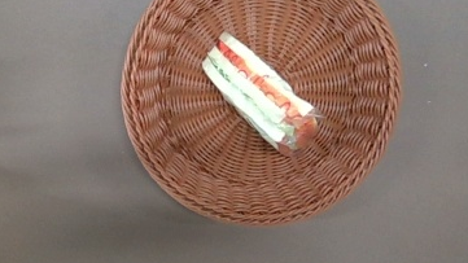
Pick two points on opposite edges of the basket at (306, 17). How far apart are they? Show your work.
Physical size ≈ 29.0 cm
Edge pixels: (122, 86), (399, 86)
Apparent size = 399 - 122 = 277 px
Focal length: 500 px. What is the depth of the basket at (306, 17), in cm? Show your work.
Depth = focal length * physical size / apparent size = 500 * 29.0 / 277 = 52.3 cm
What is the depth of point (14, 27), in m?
0.57
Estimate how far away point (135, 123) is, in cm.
53.8
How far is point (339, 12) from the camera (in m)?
0.54
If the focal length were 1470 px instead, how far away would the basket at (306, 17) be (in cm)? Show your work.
Depth = focal length * physical size / apparent size = 1470 * 29.0 / 277 = 153.9 cm
